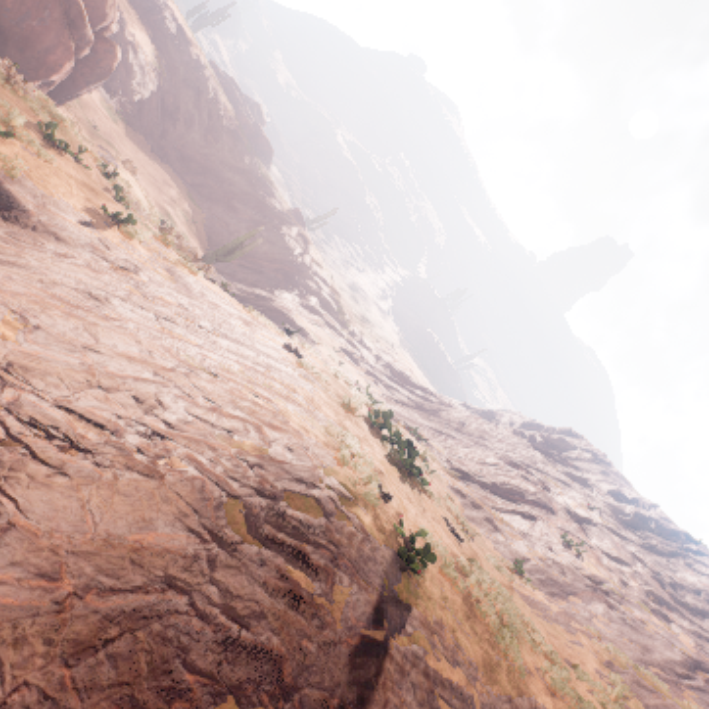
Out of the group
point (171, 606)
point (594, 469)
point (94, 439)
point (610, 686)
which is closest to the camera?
point (171, 606)

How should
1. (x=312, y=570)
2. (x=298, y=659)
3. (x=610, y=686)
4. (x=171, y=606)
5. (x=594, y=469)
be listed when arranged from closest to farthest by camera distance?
(x=171, y=606) → (x=298, y=659) → (x=312, y=570) → (x=610, y=686) → (x=594, y=469)

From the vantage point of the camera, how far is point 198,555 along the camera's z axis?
5845 mm

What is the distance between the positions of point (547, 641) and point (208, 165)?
5464cm

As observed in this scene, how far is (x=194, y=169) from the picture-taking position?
57.4m

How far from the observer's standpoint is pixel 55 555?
16.4 feet

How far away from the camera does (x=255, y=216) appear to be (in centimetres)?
5851

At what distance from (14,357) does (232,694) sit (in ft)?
12.7

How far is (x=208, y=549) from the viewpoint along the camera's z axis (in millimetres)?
5957

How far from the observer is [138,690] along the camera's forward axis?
470cm

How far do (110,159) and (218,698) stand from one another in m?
35.6

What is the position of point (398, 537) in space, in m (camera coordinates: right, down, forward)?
(0.63, 2.50, 8.43)

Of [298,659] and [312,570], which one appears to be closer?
[298,659]

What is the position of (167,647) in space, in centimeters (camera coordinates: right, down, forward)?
(-145, 232, 505)

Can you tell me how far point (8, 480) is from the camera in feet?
17.1

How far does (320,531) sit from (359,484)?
5.22ft

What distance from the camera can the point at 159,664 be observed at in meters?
4.92

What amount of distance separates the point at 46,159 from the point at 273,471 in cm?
1017

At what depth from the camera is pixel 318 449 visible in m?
8.48

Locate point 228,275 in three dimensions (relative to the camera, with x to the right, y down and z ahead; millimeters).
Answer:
(-9546, -6071, 50050)

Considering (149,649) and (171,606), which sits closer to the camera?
(149,649)

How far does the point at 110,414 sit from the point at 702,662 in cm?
2201
